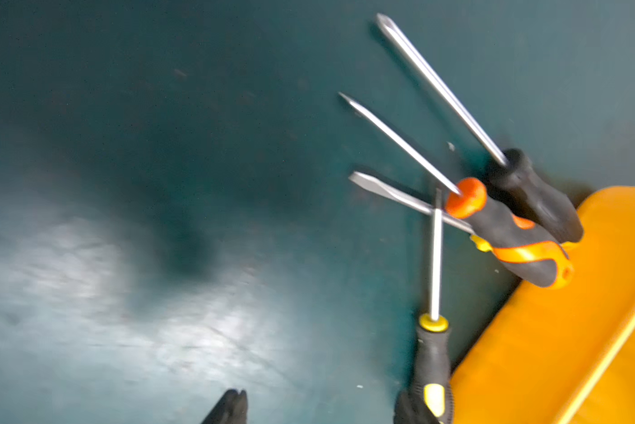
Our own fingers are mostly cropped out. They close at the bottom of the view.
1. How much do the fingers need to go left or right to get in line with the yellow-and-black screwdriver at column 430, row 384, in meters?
Right by 0.063 m.
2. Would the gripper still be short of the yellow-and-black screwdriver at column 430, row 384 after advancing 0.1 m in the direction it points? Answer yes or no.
No.
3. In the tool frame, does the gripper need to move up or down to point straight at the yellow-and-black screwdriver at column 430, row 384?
Down.
